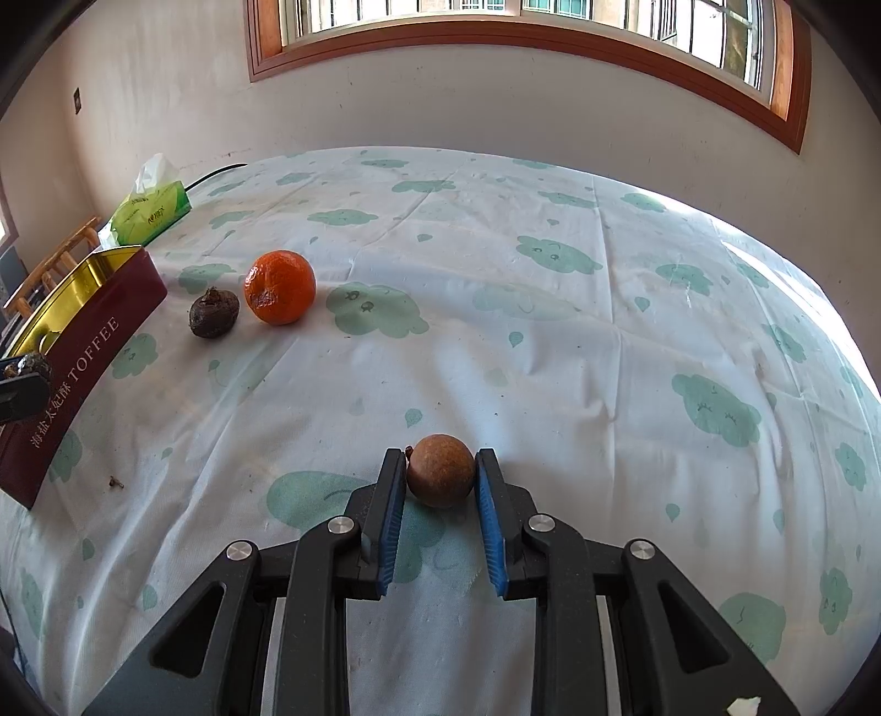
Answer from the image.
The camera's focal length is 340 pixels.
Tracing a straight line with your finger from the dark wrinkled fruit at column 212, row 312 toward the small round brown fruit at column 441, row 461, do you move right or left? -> Right
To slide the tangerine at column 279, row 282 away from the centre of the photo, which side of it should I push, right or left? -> Right
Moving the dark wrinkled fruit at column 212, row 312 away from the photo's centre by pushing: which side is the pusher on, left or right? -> Right
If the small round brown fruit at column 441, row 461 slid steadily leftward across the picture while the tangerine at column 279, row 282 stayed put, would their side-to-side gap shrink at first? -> Yes
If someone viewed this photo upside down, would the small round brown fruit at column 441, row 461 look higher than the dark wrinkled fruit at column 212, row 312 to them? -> Yes
